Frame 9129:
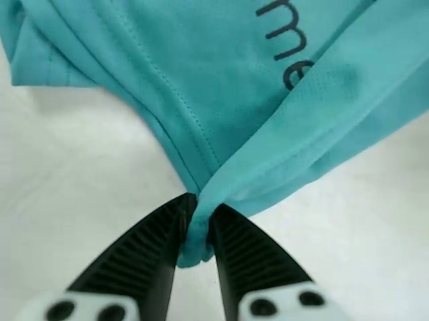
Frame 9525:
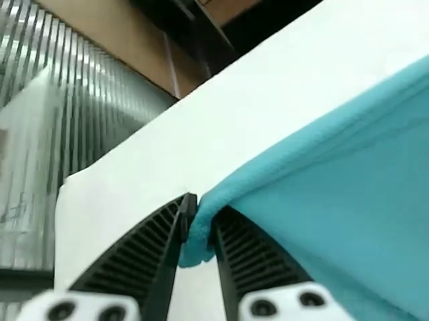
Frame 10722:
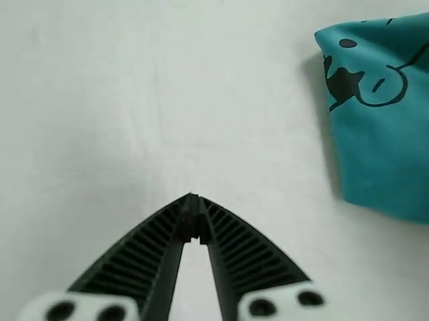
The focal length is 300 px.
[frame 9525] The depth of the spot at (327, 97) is 38.8 cm.
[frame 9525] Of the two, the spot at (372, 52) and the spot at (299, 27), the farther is the spot at (299, 27).
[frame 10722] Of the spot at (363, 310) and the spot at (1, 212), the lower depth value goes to the spot at (363, 310).
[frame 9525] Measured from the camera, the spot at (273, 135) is 41.3 cm away.
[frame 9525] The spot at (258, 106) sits 44.8 cm from the camera.
